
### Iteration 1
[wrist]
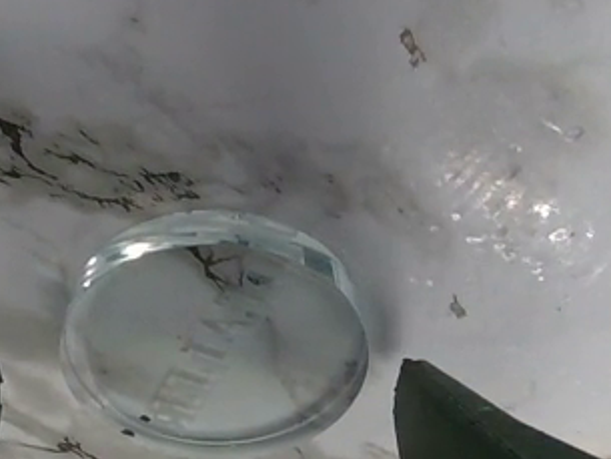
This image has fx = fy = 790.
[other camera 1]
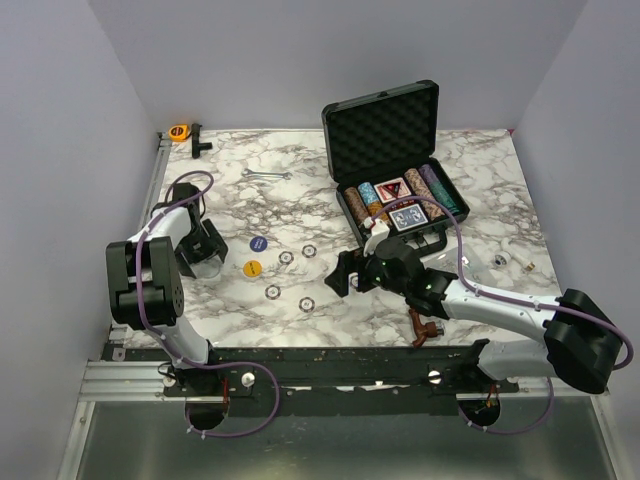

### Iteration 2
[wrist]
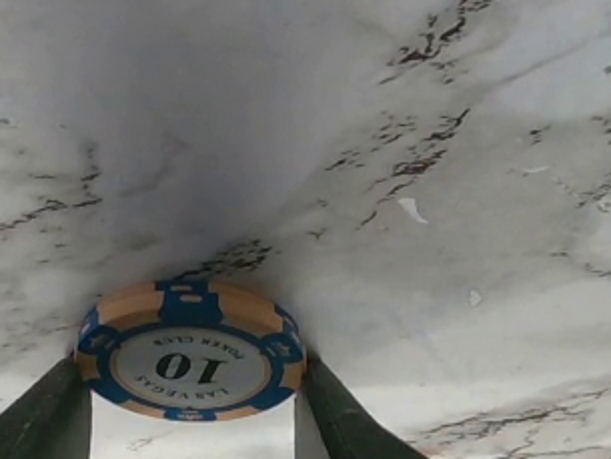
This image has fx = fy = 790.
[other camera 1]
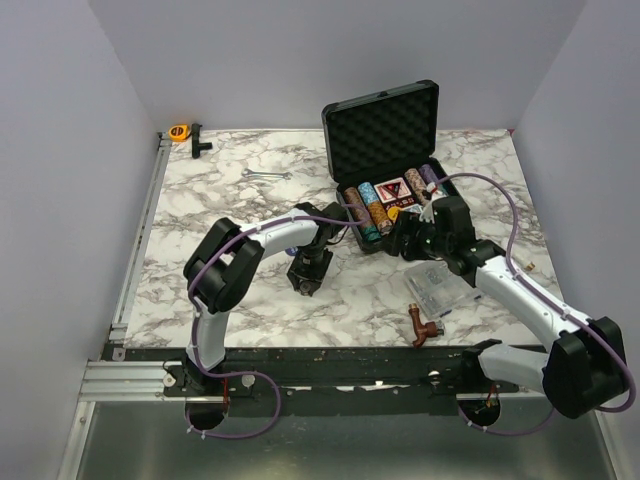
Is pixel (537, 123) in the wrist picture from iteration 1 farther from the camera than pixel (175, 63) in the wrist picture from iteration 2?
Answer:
yes
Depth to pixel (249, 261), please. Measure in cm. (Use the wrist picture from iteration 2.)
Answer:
12.2
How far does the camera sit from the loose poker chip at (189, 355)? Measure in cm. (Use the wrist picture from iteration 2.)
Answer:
13.0
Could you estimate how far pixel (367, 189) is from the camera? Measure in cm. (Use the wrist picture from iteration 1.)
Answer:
13.4
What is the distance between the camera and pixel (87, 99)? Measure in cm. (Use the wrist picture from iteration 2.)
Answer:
9.5
